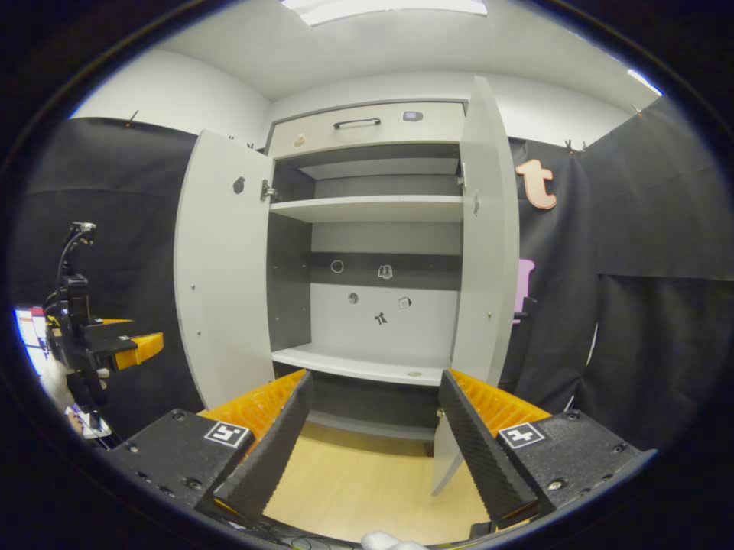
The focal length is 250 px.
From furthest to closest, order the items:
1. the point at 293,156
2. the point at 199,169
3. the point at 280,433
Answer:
the point at 293,156, the point at 199,169, the point at 280,433

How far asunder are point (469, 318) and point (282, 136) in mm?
507

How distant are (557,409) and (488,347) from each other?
901mm

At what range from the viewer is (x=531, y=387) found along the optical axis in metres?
0.61

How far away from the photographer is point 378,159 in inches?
17.32

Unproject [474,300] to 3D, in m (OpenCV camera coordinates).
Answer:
(0.120, 0.032, 0.253)

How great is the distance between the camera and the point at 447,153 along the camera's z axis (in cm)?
37.9

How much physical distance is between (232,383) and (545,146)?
3.627ft

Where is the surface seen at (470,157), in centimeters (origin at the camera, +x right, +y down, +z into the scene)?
(13.0, -17.1, 25.8)

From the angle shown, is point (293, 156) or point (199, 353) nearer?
point (199, 353)

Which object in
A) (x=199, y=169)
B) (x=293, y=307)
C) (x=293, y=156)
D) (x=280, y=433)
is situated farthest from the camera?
(x=293, y=307)

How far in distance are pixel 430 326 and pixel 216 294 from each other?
47.7 cm

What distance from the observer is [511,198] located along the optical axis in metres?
0.15

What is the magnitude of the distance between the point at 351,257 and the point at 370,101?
0.42 meters

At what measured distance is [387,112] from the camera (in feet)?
1.15

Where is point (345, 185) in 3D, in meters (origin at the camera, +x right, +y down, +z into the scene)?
(-0.056, -0.256, 0.577)

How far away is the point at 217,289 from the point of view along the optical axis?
0.35m

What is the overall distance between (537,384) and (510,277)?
77.7cm

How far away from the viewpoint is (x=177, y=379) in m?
0.56

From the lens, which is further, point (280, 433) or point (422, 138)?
point (422, 138)

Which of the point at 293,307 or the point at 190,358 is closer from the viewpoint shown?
the point at 190,358

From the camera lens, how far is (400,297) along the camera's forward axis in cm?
59.2

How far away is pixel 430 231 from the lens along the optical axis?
562 mm
